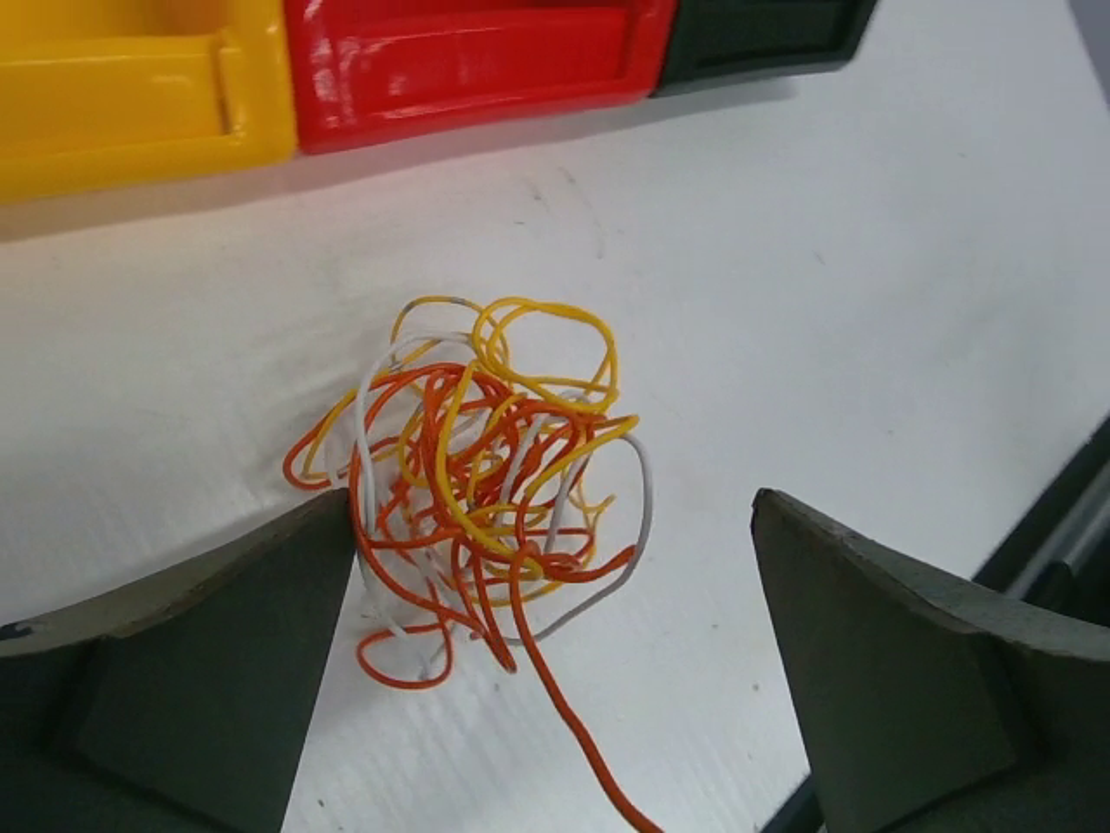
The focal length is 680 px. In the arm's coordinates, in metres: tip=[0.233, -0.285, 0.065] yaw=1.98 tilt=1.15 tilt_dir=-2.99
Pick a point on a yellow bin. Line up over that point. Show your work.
Yellow bin: at (122, 91)
Where the gripper would land: (508, 512)
Error right in the image ≈ -0.090 m
Error up in the image ≈ 0.082 m
Image right, in the arm's axes = (cos(yaw), sin(yaw)) = (cos(1.98), sin(1.98)) = (-0.398, 0.917)
Image up, in the arm's axes = (-sin(yaw), cos(yaw)) = (-0.917, -0.398)
Move = error right × image right + error up × image up = -0.090 × (-0.398, 0.917) + 0.082 × (-0.917, -0.398) = (-0.039, -0.115) m
Target = tip + move = (0.233, -0.285) + (-0.039, -0.115) = (0.194, -0.400) m
Length of the move = √((-0.039)² + (-0.115)²) = 0.121 m
Lined up already (within 0.02 m)? 0.121 ≥ 0.02, so no
